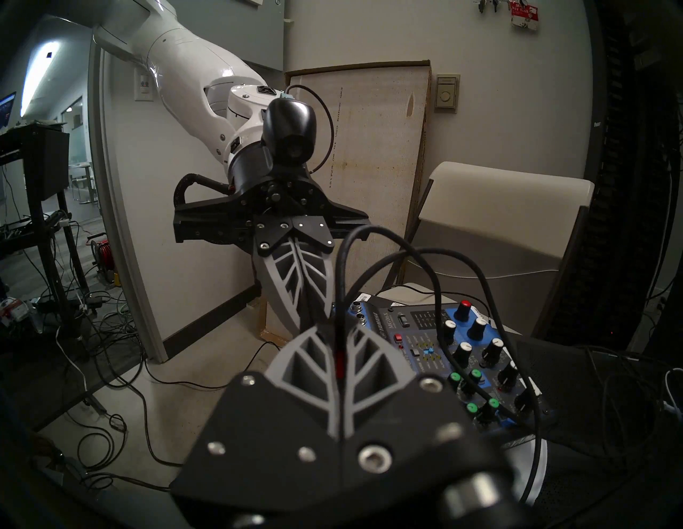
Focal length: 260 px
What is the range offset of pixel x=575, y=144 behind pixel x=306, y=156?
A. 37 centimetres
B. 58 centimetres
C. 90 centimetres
B. 58 centimetres

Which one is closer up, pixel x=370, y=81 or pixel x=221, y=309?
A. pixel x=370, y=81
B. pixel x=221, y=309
A. pixel x=370, y=81

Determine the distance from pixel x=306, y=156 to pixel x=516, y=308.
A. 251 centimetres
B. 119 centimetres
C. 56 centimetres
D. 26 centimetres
B. 119 centimetres

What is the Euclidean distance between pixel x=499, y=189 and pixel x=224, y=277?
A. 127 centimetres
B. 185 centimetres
A. 127 centimetres

